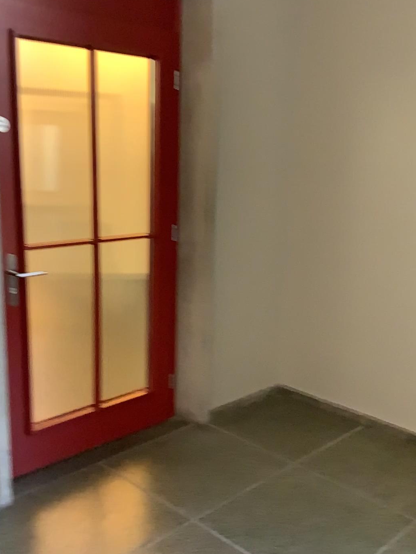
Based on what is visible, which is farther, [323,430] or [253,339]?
[253,339]

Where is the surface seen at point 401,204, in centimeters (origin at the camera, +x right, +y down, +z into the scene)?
(103, -39, 342)

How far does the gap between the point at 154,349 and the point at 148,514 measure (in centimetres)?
102

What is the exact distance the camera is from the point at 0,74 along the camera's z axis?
264cm

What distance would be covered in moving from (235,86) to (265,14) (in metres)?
0.45

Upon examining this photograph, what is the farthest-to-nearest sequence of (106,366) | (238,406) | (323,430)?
(238,406)
(323,430)
(106,366)

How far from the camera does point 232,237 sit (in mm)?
3654

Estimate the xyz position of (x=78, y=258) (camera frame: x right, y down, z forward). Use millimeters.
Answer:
(-621, -88, 3104)

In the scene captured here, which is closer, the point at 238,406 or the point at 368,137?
the point at 368,137

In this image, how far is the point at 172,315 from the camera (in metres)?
3.57

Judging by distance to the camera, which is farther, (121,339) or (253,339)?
(253,339)

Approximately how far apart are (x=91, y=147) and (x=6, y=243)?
0.60 m

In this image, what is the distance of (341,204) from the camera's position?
368 cm

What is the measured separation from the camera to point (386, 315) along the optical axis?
3.56m

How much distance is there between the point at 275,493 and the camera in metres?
2.96

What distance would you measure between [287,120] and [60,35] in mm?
1480

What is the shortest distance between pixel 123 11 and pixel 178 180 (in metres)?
0.85

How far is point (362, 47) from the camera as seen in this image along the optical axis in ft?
11.4

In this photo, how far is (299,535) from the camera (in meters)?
2.64

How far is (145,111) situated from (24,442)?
1.73 meters

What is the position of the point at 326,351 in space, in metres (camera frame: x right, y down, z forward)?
(0.72, 0.46, 3.87)

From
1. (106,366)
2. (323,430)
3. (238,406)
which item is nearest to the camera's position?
(106,366)

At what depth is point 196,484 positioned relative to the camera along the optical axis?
3.01 meters
